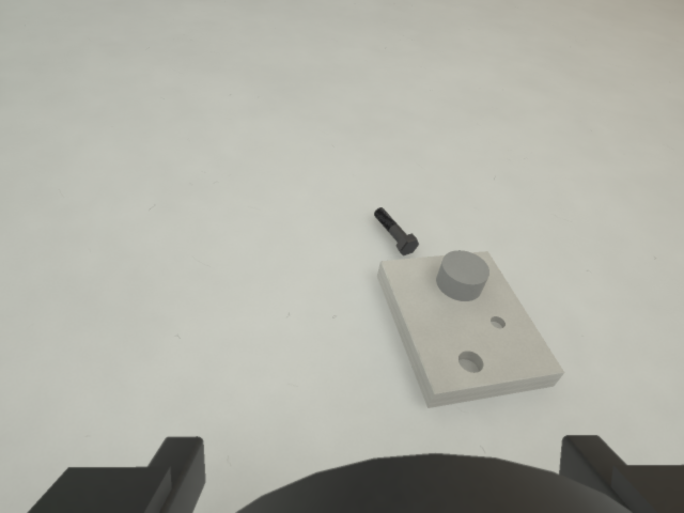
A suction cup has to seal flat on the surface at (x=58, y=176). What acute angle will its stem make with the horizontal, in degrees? 90
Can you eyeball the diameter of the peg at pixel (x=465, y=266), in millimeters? 19
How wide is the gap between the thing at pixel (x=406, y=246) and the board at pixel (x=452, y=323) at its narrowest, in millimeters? 10
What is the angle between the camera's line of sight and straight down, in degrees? 46
